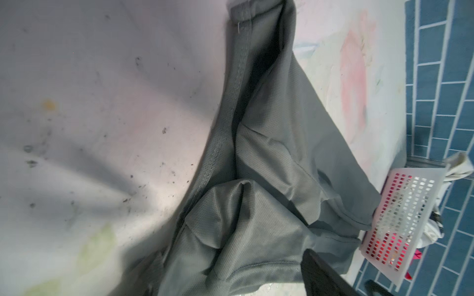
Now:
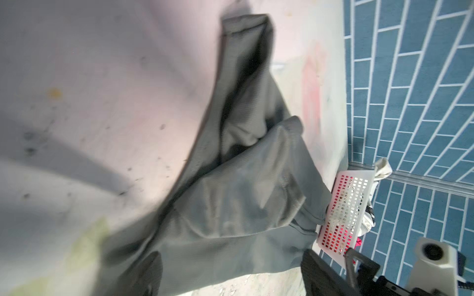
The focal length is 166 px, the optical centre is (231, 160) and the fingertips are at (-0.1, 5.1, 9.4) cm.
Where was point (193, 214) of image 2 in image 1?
[204, 228]
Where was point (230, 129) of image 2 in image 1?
[245, 133]
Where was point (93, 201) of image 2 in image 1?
[96, 208]
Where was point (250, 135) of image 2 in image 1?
[269, 138]
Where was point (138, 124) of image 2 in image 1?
[137, 131]
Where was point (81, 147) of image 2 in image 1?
[80, 156]
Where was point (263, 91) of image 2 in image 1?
[283, 87]
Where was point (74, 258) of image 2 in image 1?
[82, 261]
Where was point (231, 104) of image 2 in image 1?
[245, 105]
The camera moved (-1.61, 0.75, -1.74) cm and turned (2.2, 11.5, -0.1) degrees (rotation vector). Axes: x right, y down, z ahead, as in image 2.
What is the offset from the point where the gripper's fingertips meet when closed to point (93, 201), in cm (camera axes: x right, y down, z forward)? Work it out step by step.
Match in image 1: (96, 208)
Lens distortion: small
Without the rotation = (96, 208) rotated by (-2.2, -11.5, 0.1) degrees = (26, 226)
Shift in x = 26 - 93 = -67 px
Pixels from centre = 26 - 231 = -205 px
Depth = (focal length * move right - pixels from centre * move ahead) / shift = (166 * (-1.61) - (-205) * (-1.74)) / (-67) = (-267.26 - 356.7) / (-67) = -623.96 / (-67) = 9.3 cm
Right of the camera ≈ -7.7 cm
Down from the camera ≈ 2.1 cm
Offset = (right, down, depth) - fingertips = (-7.7, 2.1, 9.3) - (-0.1, 5.1, 9.4) = (-7.6, -3.0, -0.1) cm
If I closed now, would that point be between the fingertips? no
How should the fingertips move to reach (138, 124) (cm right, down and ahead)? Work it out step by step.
Match in image 1: (137, 131)
Lens distortion: small
Without the rotation = (137, 131) rotated by (-2.2, -11.5, 0.1) degrees = (88, 133)
Shift in x = 88 - 138 = -50 px
Pixels from centre = 88 - 231 = -143 px
Depth = (focal length * move right - pixels from centre * move ahead) / shift = (166 * (-1.61) - (-143) * (-1.74)) / (-50) = (-267.26 - 248.82) / (-50) = -516.08 / (-50) = 10.3 cm
Right of the camera = (x - centre x) * depth / focal length = (138 - 231) * 10.3 / 166 = -5.8 cm
Down from the camera = (y - centre y) * depth / focal length = (124 - 160) * 10.3 / 166 = -2.2 cm
Offset = (right, down, depth) - fingertips = (-5.8, -2.2, 10.3) - (-0.1, 5.1, 9.4) = (-5.7, -7.3, 0.9) cm
If I closed now, would that point be between the fingertips? no
